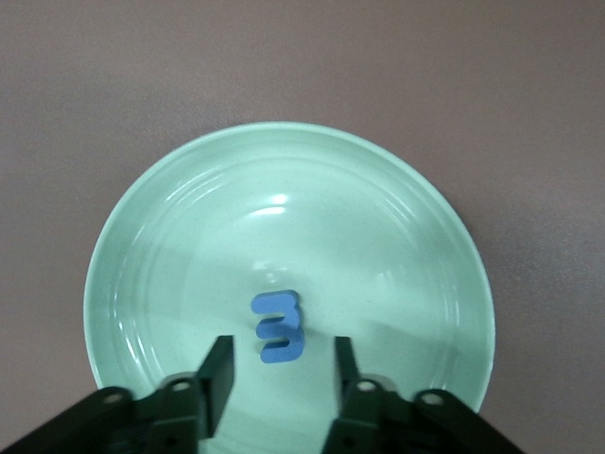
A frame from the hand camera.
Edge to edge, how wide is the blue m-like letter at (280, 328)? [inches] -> approx. 0.9 inches
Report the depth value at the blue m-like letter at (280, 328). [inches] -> approx. 7.5 inches
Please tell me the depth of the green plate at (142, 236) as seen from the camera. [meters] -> approx. 0.190 meters
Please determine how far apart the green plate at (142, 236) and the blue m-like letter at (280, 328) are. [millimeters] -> approx. 86 millimeters
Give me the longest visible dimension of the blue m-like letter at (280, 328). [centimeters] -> approx. 3.7 centimeters
